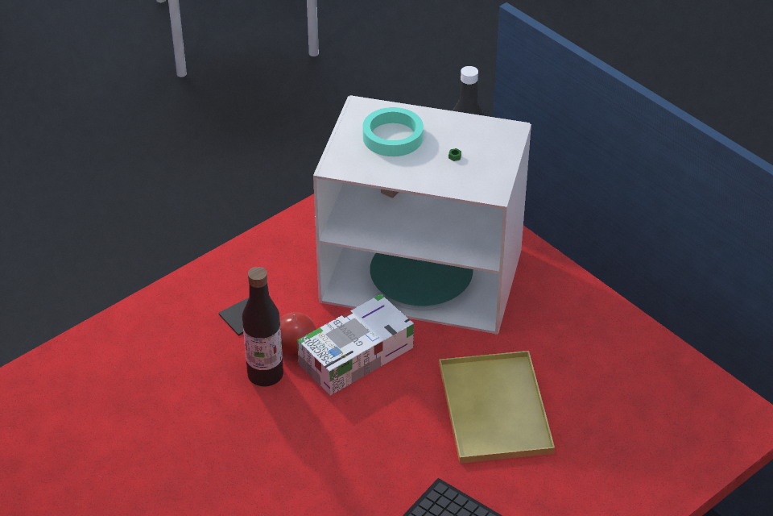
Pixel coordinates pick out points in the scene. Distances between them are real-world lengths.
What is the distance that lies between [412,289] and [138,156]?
1566 millimetres

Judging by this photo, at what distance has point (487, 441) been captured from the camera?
2.47 m

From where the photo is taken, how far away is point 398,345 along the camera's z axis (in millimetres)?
2593

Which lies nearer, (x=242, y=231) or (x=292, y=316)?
(x=292, y=316)

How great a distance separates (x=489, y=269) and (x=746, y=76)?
2.04m

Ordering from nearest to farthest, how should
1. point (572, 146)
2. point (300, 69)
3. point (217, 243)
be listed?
point (572, 146) < point (217, 243) < point (300, 69)

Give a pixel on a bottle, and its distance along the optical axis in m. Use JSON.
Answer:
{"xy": [262, 332], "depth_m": 2.476}

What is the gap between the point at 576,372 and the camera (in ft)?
8.49

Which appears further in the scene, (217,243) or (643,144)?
(217,243)

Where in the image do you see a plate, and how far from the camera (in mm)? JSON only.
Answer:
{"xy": [418, 280], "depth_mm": 2734}

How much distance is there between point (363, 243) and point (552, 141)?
2.108ft

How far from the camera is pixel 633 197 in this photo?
2.97 m

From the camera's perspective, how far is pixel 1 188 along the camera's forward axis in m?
3.99

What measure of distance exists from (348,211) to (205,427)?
448 mm

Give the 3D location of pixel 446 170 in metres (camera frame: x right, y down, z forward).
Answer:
(0.097, -0.142, 2.516)

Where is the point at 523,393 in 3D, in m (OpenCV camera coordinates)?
(0.226, 0.223, 2.547)

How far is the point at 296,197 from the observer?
3.96 meters

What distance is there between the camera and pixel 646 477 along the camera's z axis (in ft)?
7.95

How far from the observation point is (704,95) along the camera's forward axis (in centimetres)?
427.1
